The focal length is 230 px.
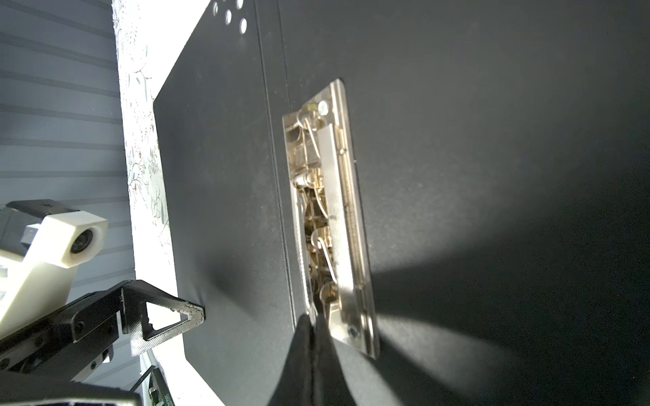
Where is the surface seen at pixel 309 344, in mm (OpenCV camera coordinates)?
(-2, 45, 76)

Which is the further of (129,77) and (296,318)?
(129,77)

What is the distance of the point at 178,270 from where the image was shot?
0.275 metres

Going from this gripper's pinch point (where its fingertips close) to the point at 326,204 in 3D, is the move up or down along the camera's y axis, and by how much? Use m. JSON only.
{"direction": "up", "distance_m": 0.048}

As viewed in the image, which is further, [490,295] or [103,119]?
[103,119]

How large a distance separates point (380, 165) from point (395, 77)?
2.7 cm

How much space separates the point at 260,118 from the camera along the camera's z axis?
0.132 metres

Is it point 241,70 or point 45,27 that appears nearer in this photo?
point 241,70

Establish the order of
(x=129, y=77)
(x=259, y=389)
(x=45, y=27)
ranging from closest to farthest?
(x=259, y=389) < (x=129, y=77) < (x=45, y=27)

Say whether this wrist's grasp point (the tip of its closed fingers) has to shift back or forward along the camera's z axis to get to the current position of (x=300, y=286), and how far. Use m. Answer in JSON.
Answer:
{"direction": "forward", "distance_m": 0.024}

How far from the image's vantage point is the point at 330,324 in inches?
3.95

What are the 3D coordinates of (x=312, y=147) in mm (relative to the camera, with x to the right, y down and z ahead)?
(-1, -21, 101)

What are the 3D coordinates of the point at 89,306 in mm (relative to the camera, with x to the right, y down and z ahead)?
(-184, 83, 187)

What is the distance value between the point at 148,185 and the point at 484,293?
1.429 feet

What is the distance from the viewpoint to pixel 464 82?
0.205 feet

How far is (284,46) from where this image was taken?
0.371 ft

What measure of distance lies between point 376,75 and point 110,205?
2.206ft

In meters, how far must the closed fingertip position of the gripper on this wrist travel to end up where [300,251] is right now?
0.031

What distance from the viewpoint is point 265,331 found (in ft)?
0.478

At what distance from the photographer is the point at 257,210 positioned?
0.462 ft

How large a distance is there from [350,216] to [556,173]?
0.058m

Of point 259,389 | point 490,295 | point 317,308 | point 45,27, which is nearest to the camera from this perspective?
point 490,295

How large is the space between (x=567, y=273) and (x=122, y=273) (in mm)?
746

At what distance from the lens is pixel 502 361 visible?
2.47 inches

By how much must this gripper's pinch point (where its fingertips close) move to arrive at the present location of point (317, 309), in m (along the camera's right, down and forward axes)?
(0.002, -0.004, 0.008)

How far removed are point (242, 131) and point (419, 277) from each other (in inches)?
4.94

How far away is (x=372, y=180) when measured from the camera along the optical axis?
0.084 metres
